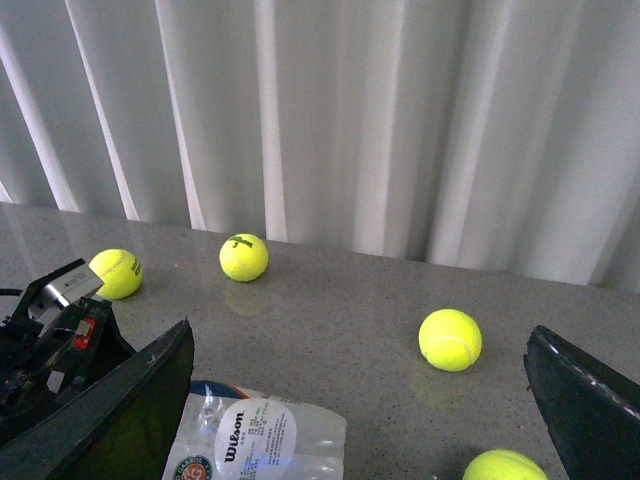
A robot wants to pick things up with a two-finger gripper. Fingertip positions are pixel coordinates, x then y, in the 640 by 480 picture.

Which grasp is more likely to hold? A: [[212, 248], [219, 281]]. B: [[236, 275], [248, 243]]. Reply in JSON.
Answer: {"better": "B", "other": "slips"}

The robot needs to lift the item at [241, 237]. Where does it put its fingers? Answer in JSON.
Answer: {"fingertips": [[219, 266], [271, 253]]}

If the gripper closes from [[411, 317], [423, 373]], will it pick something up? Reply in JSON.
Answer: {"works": false, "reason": "slips"}

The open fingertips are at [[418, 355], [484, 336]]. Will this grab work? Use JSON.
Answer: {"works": true}

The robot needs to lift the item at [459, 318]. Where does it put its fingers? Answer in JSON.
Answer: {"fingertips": [[409, 334], [489, 344]]}

